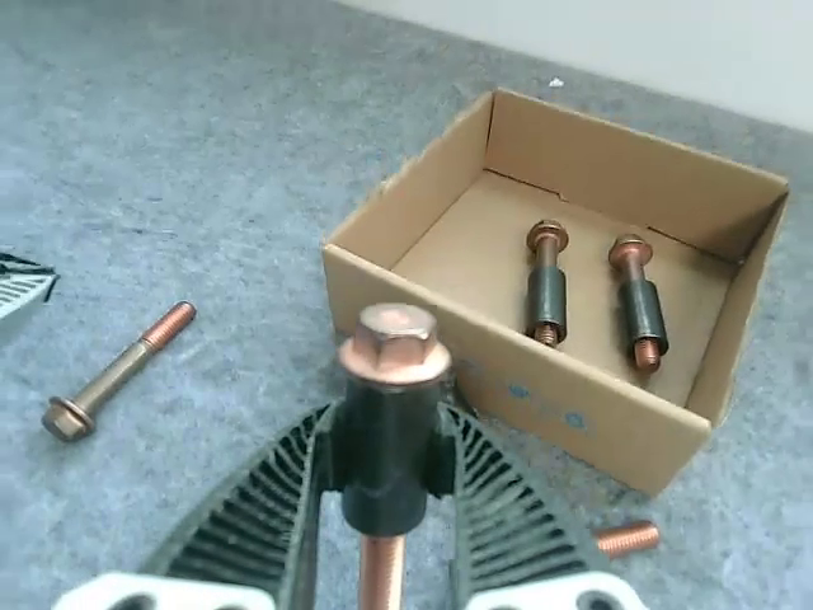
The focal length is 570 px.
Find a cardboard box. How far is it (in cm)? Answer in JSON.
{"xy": [433, 242], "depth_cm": 30.7}
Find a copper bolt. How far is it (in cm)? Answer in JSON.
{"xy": [69, 418], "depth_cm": 22.1}
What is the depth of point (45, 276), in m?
0.188
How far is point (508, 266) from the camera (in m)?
0.297
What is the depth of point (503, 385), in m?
0.221
